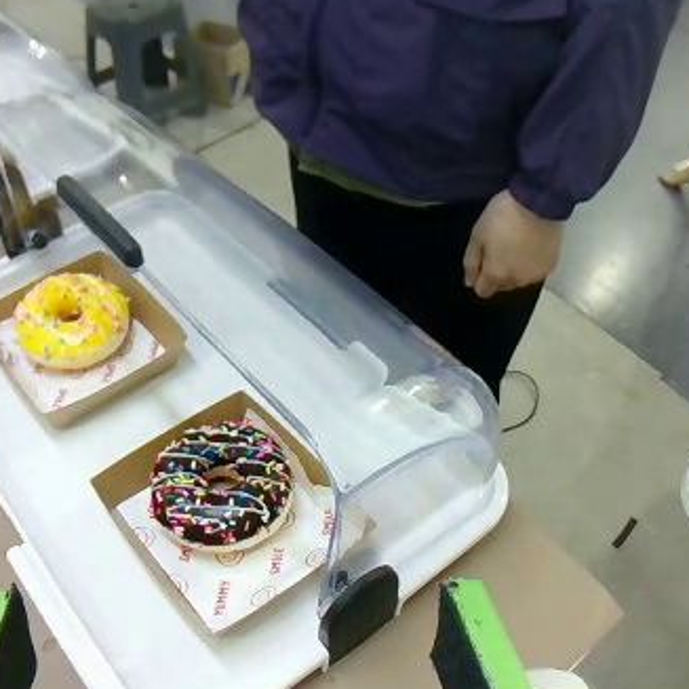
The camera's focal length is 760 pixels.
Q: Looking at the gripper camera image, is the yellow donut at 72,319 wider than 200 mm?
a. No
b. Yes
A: a
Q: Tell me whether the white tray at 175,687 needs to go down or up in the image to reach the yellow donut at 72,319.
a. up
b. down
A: a
